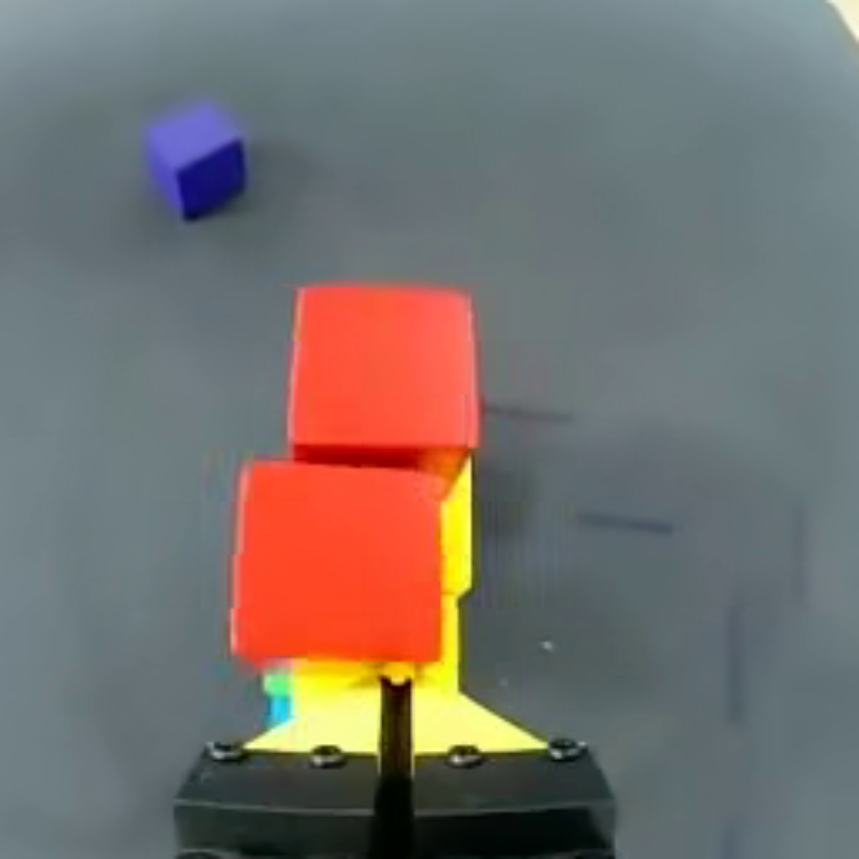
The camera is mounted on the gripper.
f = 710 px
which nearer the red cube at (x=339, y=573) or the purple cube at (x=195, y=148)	the red cube
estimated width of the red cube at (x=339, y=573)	2.9 centimeters
